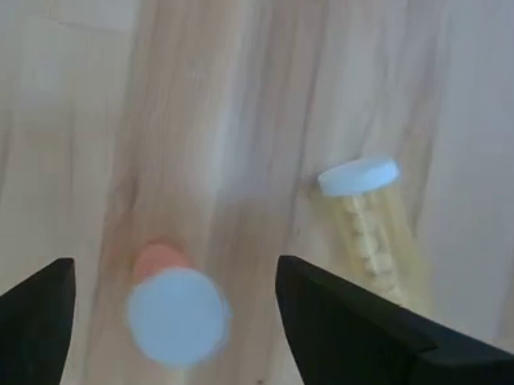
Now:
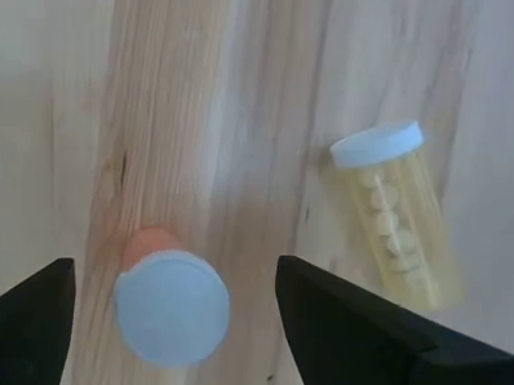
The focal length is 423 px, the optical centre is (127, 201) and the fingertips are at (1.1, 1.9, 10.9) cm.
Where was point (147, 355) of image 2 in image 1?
[153, 354]
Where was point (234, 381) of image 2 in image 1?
[228, 383]
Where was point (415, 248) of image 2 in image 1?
[390, 270]
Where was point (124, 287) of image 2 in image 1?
[139, 297]
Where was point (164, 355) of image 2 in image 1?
[168, 354]
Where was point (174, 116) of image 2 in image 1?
[182, 145]
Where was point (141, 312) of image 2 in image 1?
[152, 318]
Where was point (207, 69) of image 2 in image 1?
[211, 105]
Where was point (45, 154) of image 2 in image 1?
[65, 175]
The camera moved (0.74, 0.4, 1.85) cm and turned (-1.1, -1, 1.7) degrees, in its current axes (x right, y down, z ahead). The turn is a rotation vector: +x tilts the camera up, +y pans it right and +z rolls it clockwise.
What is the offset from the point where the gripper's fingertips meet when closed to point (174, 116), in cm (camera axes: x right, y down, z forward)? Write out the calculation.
In image 1: (182, 145)
Lens distortion: small
With the camera's turn undone = (182, 145) rotated by (1.1, 1, -1.7) degrees = (188, 135)
Disparity in y = 135 − 116 = 19 px
Pixels from centre = 135 − 201 = -66 px
Depth = (focal length × move down − pixels from centre × move ahead) ÷ disparity = (423 × 0.4 − (-66) × 1.85) ÷ 19 = (169.2 − (-122.1)) ÷ 19 = 291.3 ÷ 19 = 15.3 cm
Right of the camera = (x − centre x) × depth ÷ focal length = (174 − 127) × 15.3 ÷ 423 = 1.7 cm
Down from the camera = (y − centre y) × depth ÷ focal length = (116 − 201) × 15.3 ÷ 423 = -3.1 cm
From the fingertips = (right, down, depth) − fingertips = (1.7, -3.1, 15.3) − (1.1, 1.9, 10.9) = (0.6, -5.0, 4.4) cm
Between the fingers? no
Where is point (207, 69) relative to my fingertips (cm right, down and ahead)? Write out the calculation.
In image 1: (211, 105)
Lens distortion: small
With the camera's turn undone = (211, 105) rotated by (1.1, 1, -1.7) degrees = (216, 93)
Disparity in y = 93 − 69 = 24 px
Pixels from centre = 93 − 201 = -108 px
Depth = (focal length × move down − pixels from centre × move ahead) ÷ disparity = (423 × 0.4 − (-108) × 1.85) ÷ 24 = (169.2 − (-199.8)) ÷ 24 = 369 ÷ 24 = 15.4 cm
Right of the camera = (x − centre x) × depth ÷ focal length = (207 − 127) × 15.4 ÷ 423 = 2.9 cm
Down from the camera = (y − centre y) × depth ÷ focal length = (69 − 201) × 15.4 ÷ 423 = -4.8 cm
From the fingertips = (right, down, depth) − fingertips = (2.9, -4.8, 15.4) − (1.1, 1.9, 10.9) = (1.8, -6.7, 4.5) cm
Between the fingers? no
